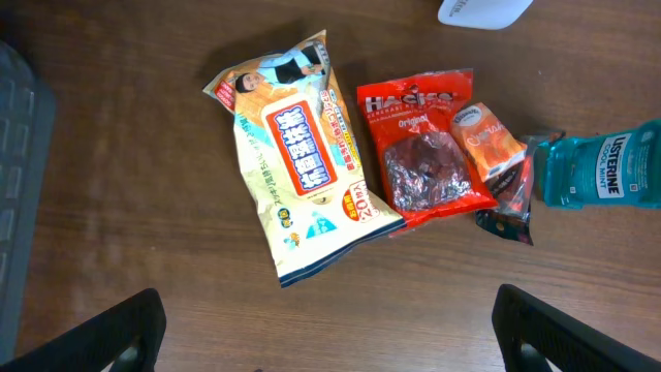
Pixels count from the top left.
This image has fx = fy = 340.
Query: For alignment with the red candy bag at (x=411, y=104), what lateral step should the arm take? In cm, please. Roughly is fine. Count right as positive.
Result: 8
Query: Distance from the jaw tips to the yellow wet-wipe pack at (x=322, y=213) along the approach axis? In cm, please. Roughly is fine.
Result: 21
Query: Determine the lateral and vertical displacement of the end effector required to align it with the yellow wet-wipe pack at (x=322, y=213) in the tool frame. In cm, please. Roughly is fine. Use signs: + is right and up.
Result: -1, -10
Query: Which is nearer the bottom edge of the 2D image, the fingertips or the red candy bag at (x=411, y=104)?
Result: the fingertips
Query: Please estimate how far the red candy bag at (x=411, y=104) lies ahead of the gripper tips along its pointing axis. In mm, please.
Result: 266
